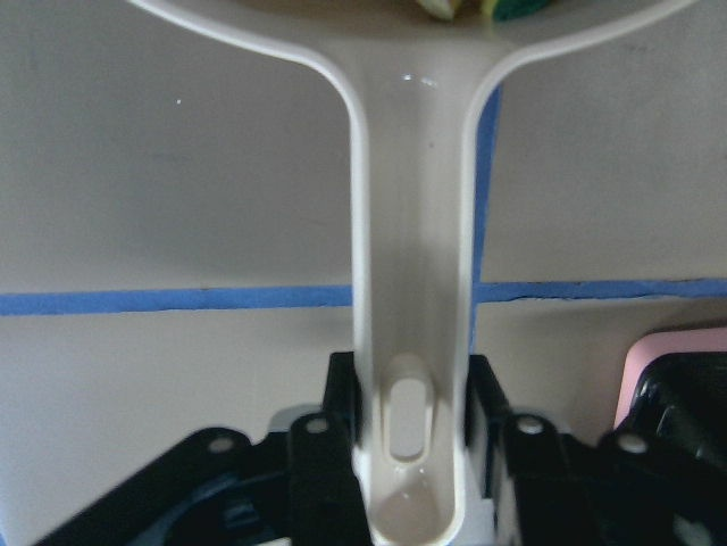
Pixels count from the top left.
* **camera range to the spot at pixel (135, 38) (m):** 0.169
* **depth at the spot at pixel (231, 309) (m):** 0.204
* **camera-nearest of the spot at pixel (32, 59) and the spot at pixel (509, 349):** spot at pixel (32, 59)
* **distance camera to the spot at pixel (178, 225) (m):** 0.191
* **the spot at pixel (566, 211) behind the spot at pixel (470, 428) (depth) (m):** 0.061
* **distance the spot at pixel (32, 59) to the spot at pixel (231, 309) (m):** 0.106
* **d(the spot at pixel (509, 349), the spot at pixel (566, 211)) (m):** 0.061
